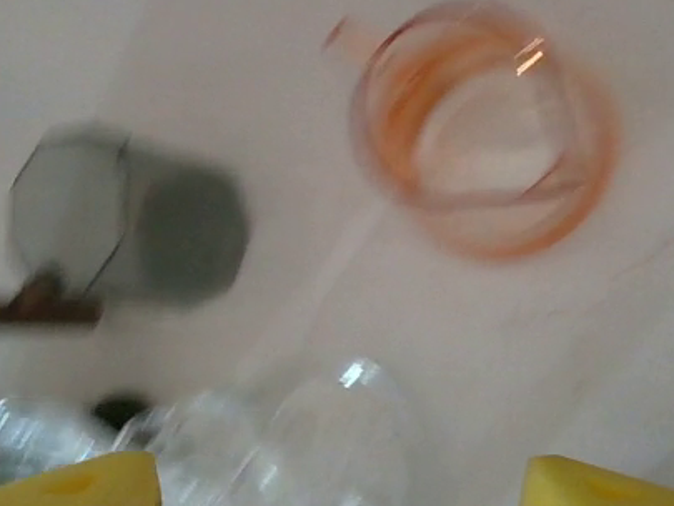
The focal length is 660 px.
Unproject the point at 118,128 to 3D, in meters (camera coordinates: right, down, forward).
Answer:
(-0.145, -0.082, 0.431)

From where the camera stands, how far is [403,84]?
1.105 ft

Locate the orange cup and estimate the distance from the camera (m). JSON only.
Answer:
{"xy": [485, 152], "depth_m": 0.319}

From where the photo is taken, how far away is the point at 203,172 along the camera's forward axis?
377mm

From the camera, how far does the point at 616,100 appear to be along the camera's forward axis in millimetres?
294

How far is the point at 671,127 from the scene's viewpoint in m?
0.283

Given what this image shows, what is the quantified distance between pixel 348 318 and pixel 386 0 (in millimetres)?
171

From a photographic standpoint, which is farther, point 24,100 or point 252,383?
point 24,100

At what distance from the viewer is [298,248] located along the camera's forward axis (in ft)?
1.185

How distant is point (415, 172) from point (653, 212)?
112 millimetres

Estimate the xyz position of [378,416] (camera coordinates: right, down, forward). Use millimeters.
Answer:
(21, 83, 332)

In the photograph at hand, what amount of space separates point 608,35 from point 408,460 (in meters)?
0.222

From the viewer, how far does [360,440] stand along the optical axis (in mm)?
335

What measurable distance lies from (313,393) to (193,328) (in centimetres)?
8.8

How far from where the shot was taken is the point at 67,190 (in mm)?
314

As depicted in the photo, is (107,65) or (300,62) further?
(107,65)

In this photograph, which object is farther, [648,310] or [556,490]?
[648,310]

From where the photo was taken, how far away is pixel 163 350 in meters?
0.397
